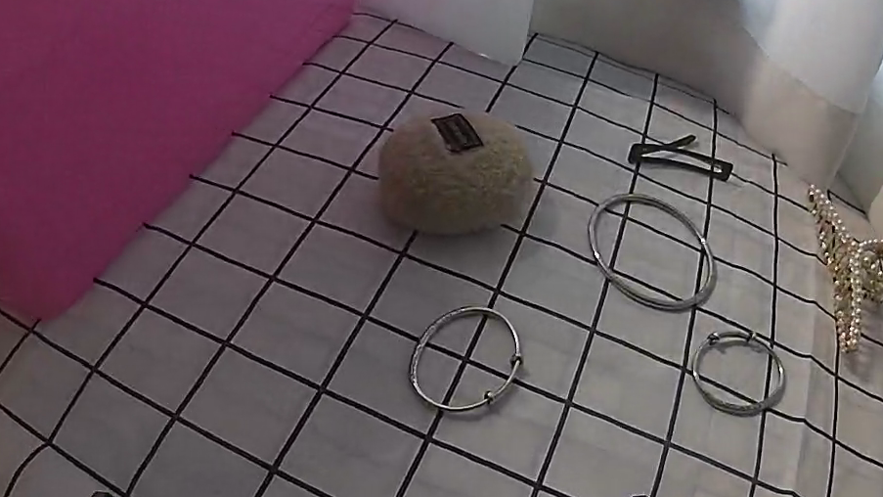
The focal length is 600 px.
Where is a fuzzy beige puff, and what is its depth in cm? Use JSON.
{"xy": [432, 190], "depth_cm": 25.7}
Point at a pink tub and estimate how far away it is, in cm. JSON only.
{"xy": [58, 22], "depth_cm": 16.5}
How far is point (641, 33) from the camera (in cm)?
35.3
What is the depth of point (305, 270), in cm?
27.4
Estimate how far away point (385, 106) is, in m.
0.34
